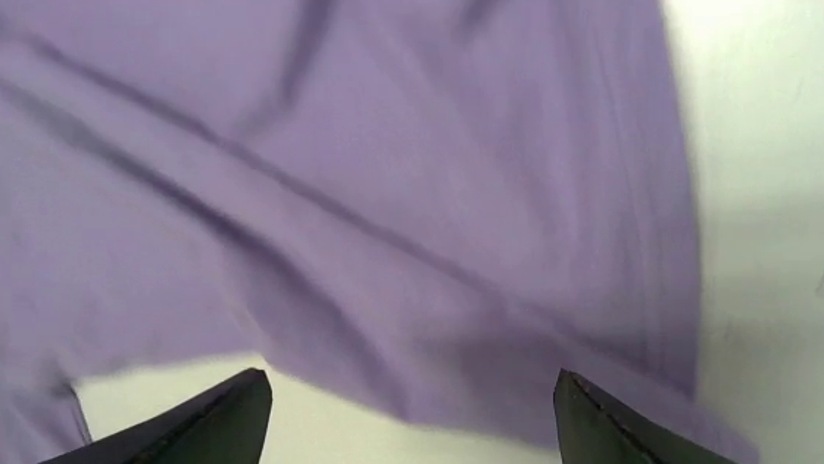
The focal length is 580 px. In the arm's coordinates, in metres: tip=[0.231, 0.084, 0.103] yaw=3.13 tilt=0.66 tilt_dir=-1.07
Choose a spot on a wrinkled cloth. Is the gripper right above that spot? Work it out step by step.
Wrinkled cloth: at (395, 177)
Spot straight below the gripper: (504, 292)
Offset right in the image ≈ -0.046 m
Offset up in the image ≈ 0.043 m
Image right, in the arm's axes = (cos(yaw), sin(yaw)) = (cos(3.13), sin(3.13)) = (-1.000, 0.012)
Image up, in the arm's axes = (-sin(yaw), cos(yaw)) = (-0.012, -1.000)
Move = offset right · image right + offset up · image up = -0.046 · (-1.000, 0.012) + 0.043 · (-0.012, -1.000) = (0.045, -0.044) m
Goal = tip + move = (0.231, 0.084) + (0.045, -0.044) = (0.276, 0.040) m
Length of the move = √(0.045² + (-0.044)²) = 0.063 m
Lined up (within 0.02 m)? 0.063 ≥ 0.02, so no
